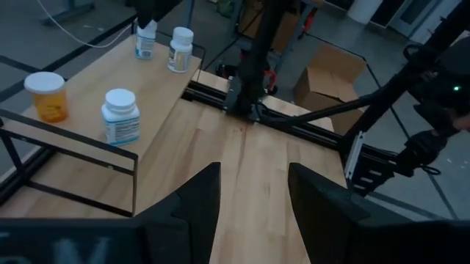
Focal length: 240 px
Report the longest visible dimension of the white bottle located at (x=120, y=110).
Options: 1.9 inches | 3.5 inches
3.5 inches
